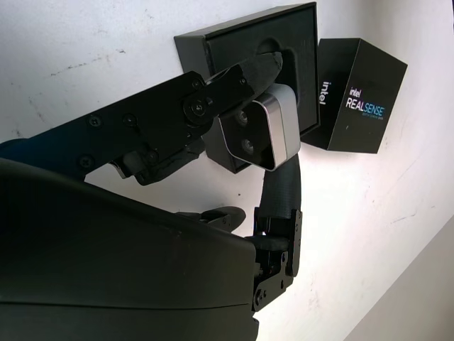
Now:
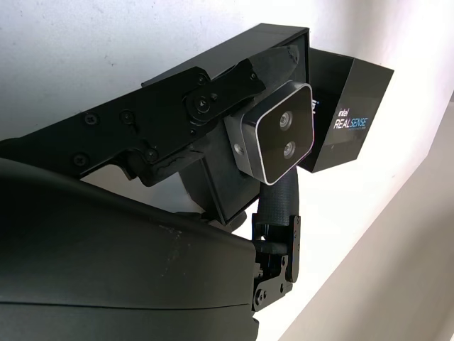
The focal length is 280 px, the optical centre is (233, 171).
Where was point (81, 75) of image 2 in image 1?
[127, 28]
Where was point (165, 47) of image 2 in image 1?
[191, 20]
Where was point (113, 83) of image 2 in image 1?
[150, 39]
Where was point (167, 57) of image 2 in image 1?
[192, 27]
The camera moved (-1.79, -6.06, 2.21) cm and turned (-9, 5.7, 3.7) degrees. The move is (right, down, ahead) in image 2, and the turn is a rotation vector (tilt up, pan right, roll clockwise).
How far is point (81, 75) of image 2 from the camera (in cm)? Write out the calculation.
Match in image 1: (127, 28)
Lens distortion: small
Without the rotation = (127, 28) rotated by (9, -5.7, -3.7) degrees = (69, -32)
Parallax in y = -32 − 75 = -107 px
Pixels from centre = -32 − 171 = -203 px
Depth = (focal length × move down − pixels from centre × move ahead) / parallax = (280 × (-6.06) − (-203) × 2.21) / (-107) = (-1696.8 − (-448.63)) / (-107) = -1248.17 / (-107) = 11.7 cm
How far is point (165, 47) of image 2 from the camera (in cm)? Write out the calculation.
Match in image 1: (191, 20)
Lens distortion: small
Without the rotation = (191, 20) rotated by (9, -5.7, -3.7) degrees = (143, -43)
Parallax in y = -43 − 47 = -90 px
Pixels from centre = -43 − 171 = -214 px
Depth = (focal length × move down − pixels from centre × move ahead) / parallax = (280 × (-6.06) − (-214) × 2.21) / (-90) = (-1696.8 − (-472.94)) / (-90) = -1223.86 / (-90) = 13.6 cm
